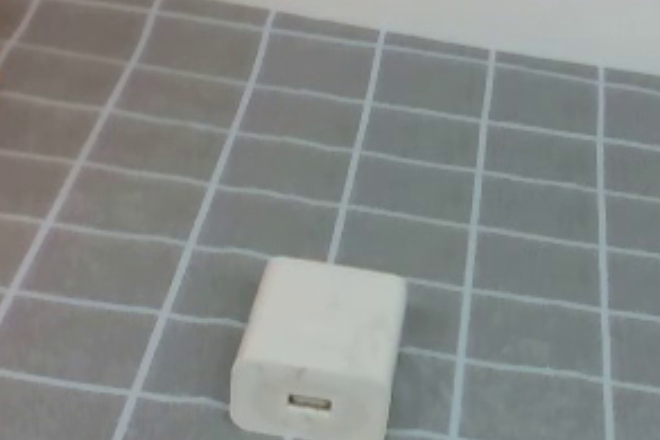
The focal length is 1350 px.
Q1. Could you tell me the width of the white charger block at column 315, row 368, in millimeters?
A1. That'd be about 44 mm.

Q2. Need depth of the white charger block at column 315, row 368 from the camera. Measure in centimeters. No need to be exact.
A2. Approximately 39 cm.

